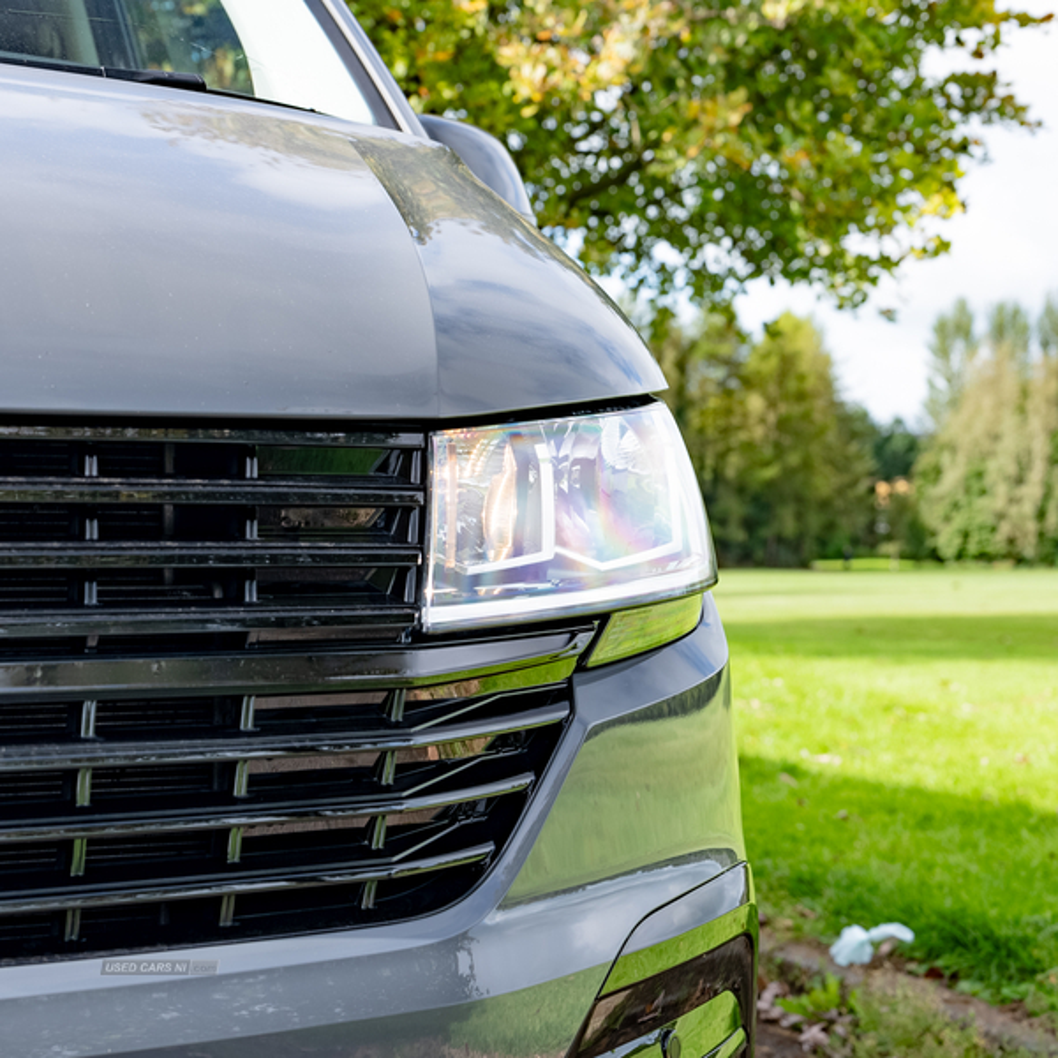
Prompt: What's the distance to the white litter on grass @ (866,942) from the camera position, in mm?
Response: Around 3914 mm.

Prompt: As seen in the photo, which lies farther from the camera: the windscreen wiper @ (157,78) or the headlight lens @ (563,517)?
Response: The windscreen wiper.

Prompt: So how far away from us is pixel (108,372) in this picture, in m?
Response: Around 2.174 m.

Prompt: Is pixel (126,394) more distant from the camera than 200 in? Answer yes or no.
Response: No.

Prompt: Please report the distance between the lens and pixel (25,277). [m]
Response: Around 2.209 m.

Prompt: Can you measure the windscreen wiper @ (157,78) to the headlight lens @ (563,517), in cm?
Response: Around 112.5 cm.

